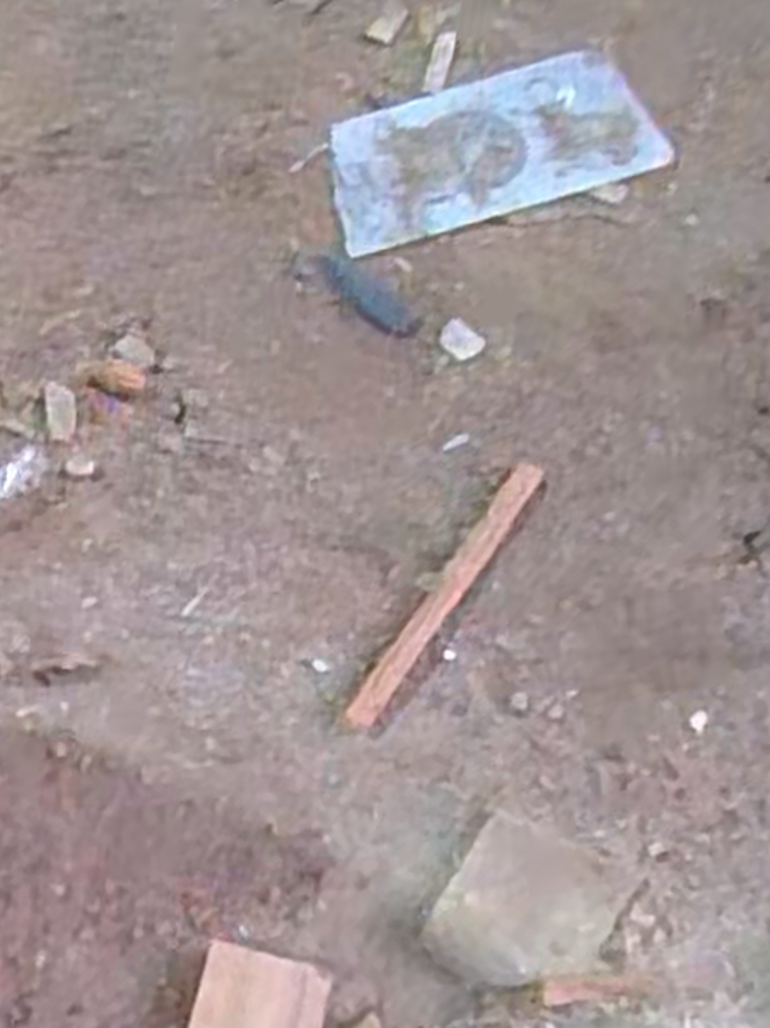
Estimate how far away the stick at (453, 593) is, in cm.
43.9
